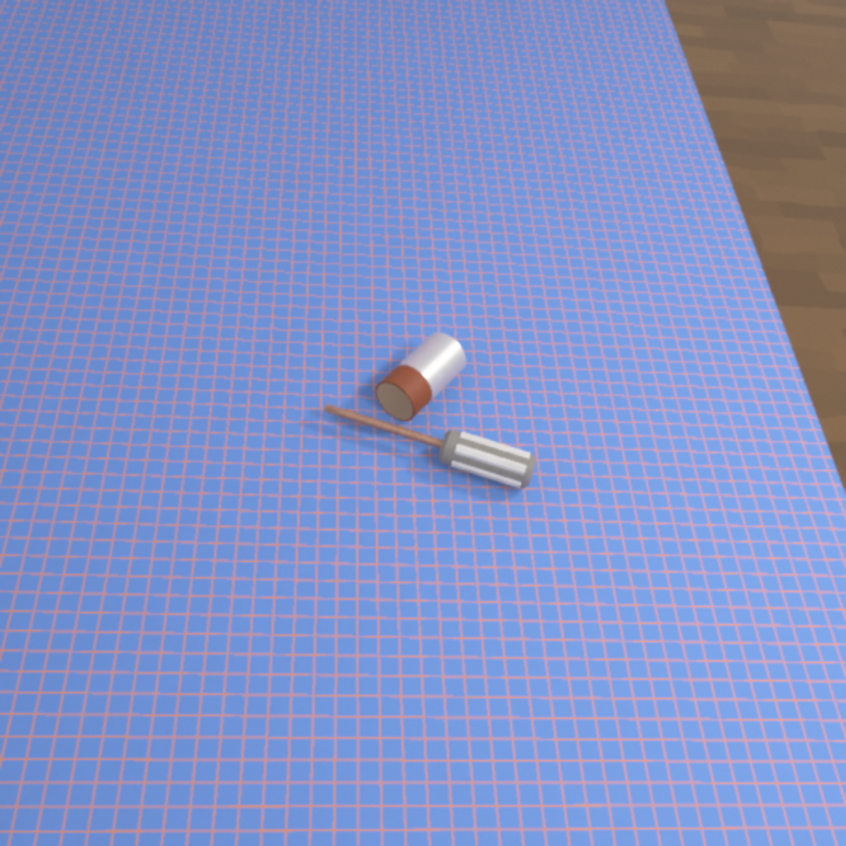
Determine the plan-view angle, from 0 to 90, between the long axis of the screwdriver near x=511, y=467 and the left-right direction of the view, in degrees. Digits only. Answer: 17
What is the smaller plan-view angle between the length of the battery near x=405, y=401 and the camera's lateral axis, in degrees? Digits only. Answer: 54
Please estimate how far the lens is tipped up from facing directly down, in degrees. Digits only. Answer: 40
